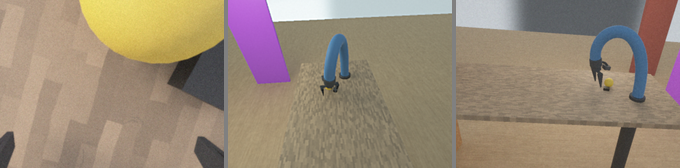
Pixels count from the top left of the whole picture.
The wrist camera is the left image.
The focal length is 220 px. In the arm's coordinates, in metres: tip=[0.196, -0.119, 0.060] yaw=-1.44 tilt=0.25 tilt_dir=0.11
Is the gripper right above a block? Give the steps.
Block: pixel (220, 72)
Spot straight below the gripper: (102, 129)
Gap right in the image ≈ 0.047 m
Gap up in the image ≈ 0.032 m
Image right, in the arm's axes = (cos(yaw), sin(yaw)) = (cos(-1.44), sin(-1.44)) = (0.130, -0.991)
Image up, in the arm's axes = (-sin(yaw), cos(yaw)) = (0.991, 0.130)
Move = gap right · image right + gap up · image up = 0.047 · (0.130, -0.991) + 0.032 · (0.991, 0.130) = (0.038, -0.042) m
New position = tip + move = (0.196, -0.119) + (0.038, -0.042) = (0.234, -0.161) m
Length of the move = √(0.038² + (-0.042)²) = 0.057 m
Lined up (within 0.02 m)? 0.057 ≥ 0.02, so no
